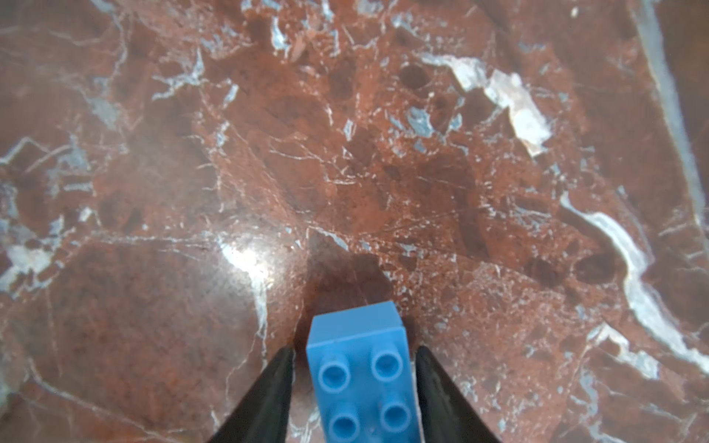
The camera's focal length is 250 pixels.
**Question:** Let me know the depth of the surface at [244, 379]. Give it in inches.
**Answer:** It's about 3.9 inches away.

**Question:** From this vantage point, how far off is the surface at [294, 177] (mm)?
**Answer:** Close to 90 millimeters.

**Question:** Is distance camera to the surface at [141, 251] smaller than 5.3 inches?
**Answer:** Yes.

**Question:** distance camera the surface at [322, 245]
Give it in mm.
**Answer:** About 93 millimeters.

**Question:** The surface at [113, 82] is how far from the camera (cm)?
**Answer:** 8.5 centimeters or so.

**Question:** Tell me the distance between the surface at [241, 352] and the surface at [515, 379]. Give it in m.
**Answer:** Estimated: 0.112 meters.

